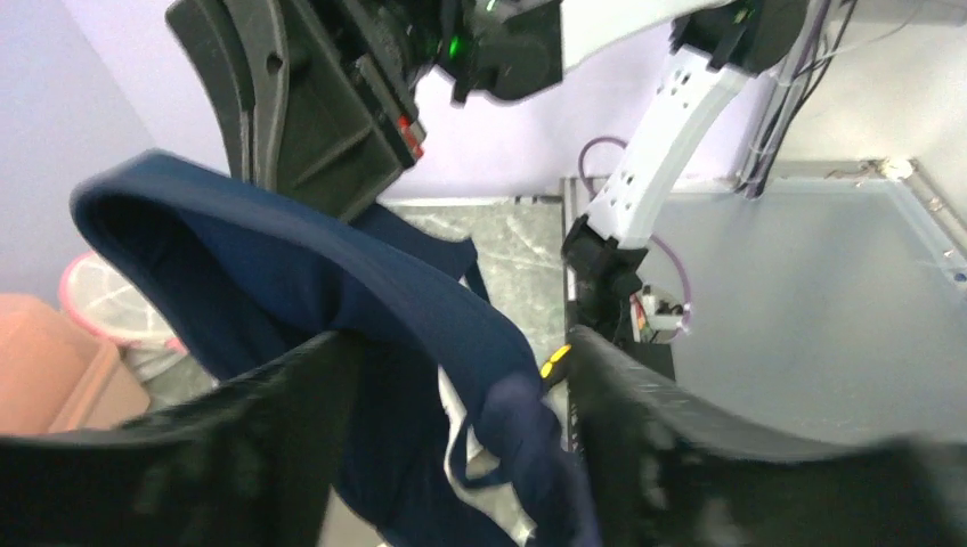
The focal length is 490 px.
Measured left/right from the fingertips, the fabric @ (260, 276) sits 2 inches to the left.
